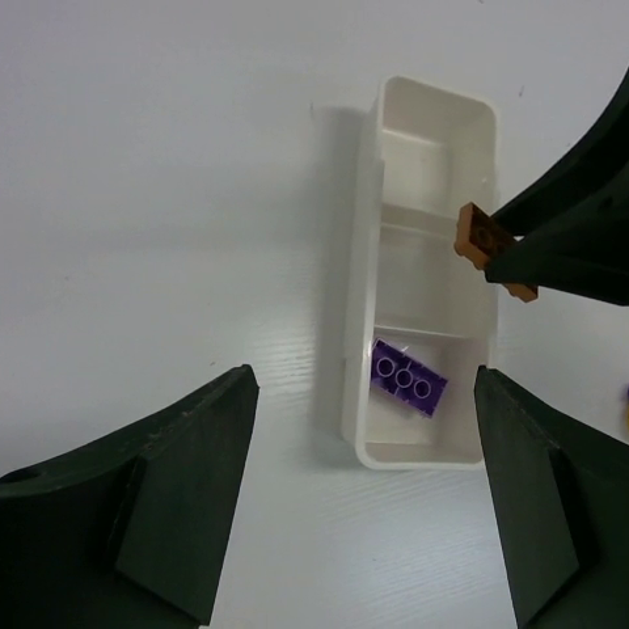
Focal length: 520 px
(1) distance left right from fingers to the brown brick near (482, 237)?
Solution: Right by 2.4 inches.
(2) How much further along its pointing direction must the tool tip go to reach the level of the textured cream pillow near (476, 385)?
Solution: I can't find the textured cream pillow in this picture.
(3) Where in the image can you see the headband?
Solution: This photo doesn't show any headband.
